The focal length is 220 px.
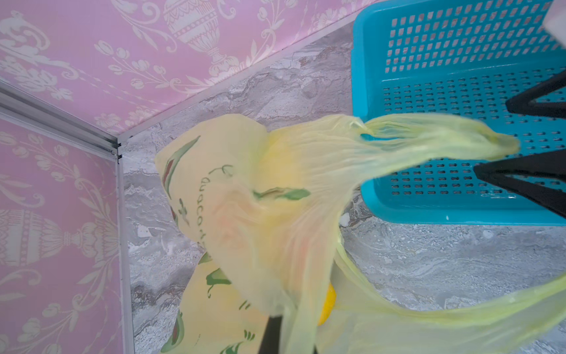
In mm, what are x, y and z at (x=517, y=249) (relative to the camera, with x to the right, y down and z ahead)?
(285, 82, 263)

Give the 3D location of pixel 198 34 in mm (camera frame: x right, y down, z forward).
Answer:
(-147, -231, 391)

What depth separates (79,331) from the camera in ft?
1.201

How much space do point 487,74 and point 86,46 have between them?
0.616m

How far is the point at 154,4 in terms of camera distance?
33.7 centimetres

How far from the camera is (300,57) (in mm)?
429

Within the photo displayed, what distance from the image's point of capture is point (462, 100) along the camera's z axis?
0.323 metres

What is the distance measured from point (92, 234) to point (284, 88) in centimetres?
45.4

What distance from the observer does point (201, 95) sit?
0.472 metres

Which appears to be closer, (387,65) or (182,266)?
(387,65)

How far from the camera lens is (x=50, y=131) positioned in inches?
16.82

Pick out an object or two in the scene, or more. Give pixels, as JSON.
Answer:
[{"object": "plastic bag", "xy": [248, 206]}]

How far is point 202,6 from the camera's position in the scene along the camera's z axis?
35.7cm

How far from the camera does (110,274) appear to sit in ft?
1.459

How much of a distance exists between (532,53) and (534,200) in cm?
26.6

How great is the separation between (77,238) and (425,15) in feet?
2.115

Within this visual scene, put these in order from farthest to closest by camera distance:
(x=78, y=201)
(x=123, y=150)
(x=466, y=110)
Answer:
(x=123, y=150) → (x=78, y=201) → (x=466, y=110)

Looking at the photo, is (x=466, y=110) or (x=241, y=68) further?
(x=241, y=68)
